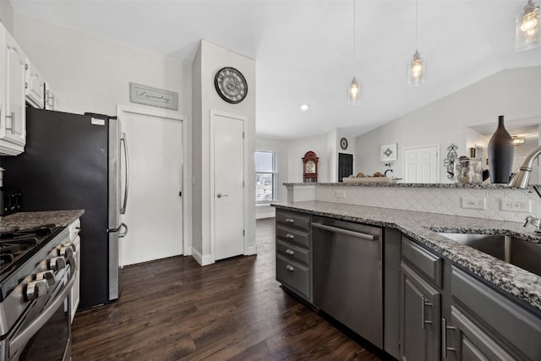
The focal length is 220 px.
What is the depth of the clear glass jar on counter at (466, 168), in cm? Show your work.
Edge pixels: (454, 171), (483, 171)
Actual size ≈ 20.1 cm
Size in pixels = 483 − 454 = 29 px
Distance from the camera = focal length × actual size ÷ size in pixels = 220 × 20.1 ÷ 29 = 152.5 cm
